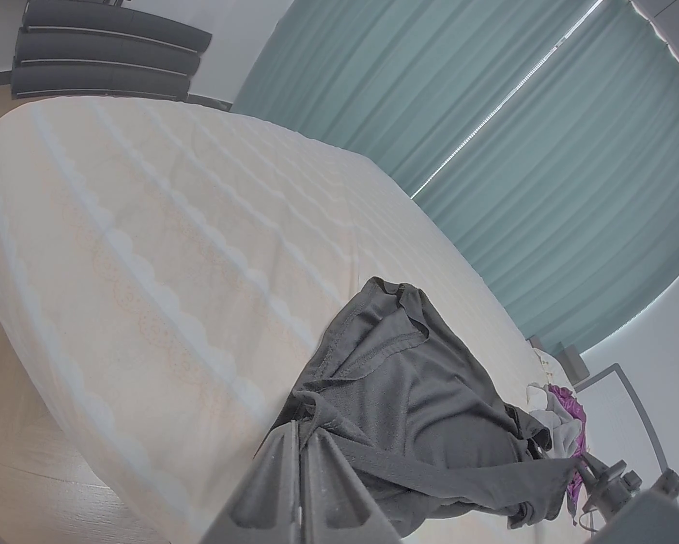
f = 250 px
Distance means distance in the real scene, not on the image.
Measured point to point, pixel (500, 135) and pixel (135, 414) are one hundred eighty-five centimetres apart.
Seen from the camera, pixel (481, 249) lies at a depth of one hundred fifty-six centimetres.
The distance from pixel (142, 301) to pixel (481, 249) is one hundred seventy-eight centimetres.
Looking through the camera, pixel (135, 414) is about nine centimetres away.
